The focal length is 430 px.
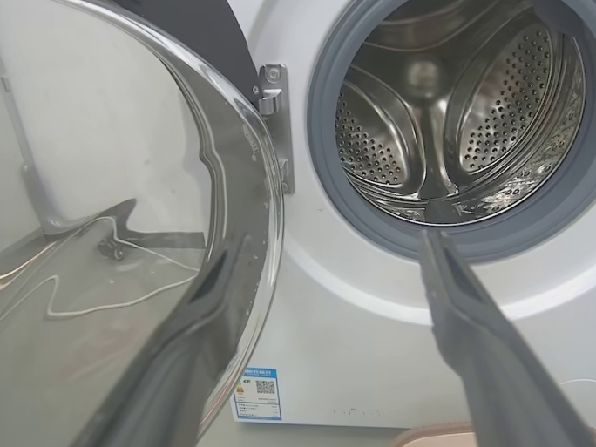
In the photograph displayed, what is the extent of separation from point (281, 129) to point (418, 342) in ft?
1.06

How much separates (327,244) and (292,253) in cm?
4.4

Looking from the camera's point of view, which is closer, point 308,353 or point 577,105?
point 577,105

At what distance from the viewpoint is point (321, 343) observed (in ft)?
1.90

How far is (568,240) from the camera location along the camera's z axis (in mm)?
476

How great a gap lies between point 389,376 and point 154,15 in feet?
1.69

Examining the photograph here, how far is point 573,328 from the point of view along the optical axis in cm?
51.1

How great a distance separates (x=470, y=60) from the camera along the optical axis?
749 millimetres

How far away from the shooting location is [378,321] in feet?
1.79

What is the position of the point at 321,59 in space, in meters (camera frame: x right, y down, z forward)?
(0.024, -0.166, 0.431)

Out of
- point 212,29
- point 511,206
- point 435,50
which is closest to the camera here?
point 212,29

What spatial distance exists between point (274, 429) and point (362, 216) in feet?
1.32

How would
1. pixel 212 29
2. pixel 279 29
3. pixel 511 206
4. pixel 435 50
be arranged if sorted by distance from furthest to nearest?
pixel 435 50
pixel 511 206
pixel 279 29
pixel 212 29

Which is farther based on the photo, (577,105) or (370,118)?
(370,118)

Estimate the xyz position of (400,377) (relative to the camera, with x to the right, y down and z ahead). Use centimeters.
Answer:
(14.2, 21.6, 58.9)

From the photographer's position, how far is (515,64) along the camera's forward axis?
2.378ft

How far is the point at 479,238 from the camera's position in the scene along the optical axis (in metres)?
0.50

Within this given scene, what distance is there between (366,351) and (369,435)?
18.1 cm

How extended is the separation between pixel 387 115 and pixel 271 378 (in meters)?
0.51

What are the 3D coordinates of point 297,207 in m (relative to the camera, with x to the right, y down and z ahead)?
(-0.001, -0.018, 0.509)

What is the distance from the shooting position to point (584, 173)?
44.3cm

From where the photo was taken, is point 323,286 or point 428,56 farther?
point 428,56

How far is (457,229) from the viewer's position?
516 mm
